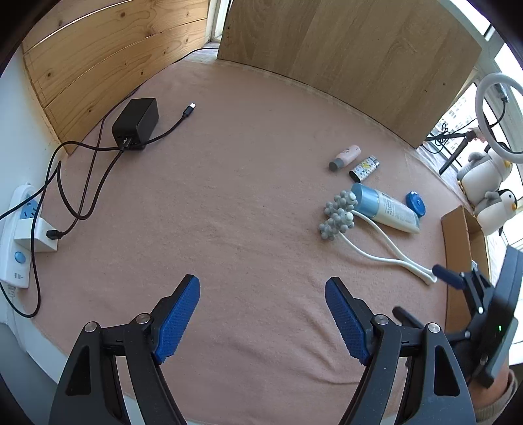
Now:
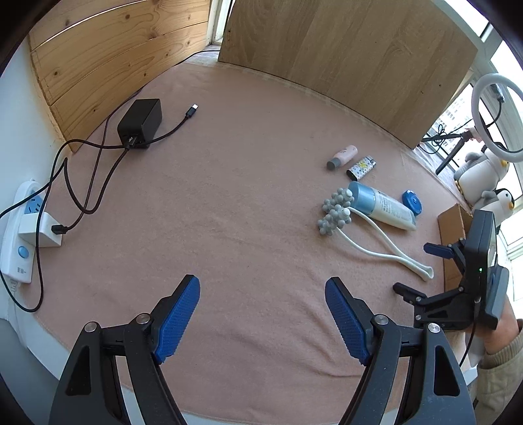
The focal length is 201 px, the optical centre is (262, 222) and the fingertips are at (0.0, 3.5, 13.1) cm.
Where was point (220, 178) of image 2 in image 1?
[219, 180]
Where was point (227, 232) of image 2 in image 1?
[225, 237]
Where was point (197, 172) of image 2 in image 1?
[195, 174]
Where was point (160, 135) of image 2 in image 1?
[156, 136]
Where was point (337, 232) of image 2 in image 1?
[339, 237]
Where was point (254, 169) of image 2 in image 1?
[255, 170]
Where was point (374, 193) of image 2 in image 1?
[378, 195]
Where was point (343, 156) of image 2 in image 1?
[346, 156]
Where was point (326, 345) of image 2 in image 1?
[327, 353]
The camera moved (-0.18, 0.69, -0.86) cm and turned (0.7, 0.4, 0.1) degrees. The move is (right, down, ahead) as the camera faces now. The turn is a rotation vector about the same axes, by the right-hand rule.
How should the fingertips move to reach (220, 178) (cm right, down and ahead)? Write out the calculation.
In image 1: (219, 180)
Lens distortion: small
With the camera's turn undone = (219, 180) rotated by (-0.7, -0.4, -0.1) degrees = (218, 183)
Parallax in y = 183 - 178 = 5 px, too small to triangulate
Depth by eye ~ 22.5 cm
Right of the camera ~ -4.8 cm
Down from the camera ~ -5.1 cm
Offset = (right, down, depth) - fingertips = (-4.8, -5.1, 22.5) - (0.0, 3.5, 13.1) = (-4.8, -8.6, 9.4) cm
Between the fingers? no
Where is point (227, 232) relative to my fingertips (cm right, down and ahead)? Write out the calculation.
In image 1: (225, 237)
Lens distortion: small
With the camera's turn undone = (225, 237) rotated by (-0.7, -0.4, -0.1) degrees = (224, 240)
Parallax in y = 240 - 232 = 8 px, too small to triangulate
Depth by eye ~ 20.2 cm
Right of the camera = (x - centre x) * depth / focal length = (227 - 262) * 20.2 / 201 = -3.5 cm
Down from the camera = (y - centre y) * depth / focal length = (232 - 222) * 20.2 / 201 = 1.0 cm
Offset = (right, down, depth) - fingertips = (-3.5, 1.0, 20.2) - (0.0, 3.5, 13.1) = (-3.5, -2.5, 7.1) cm
Between the fingers? no
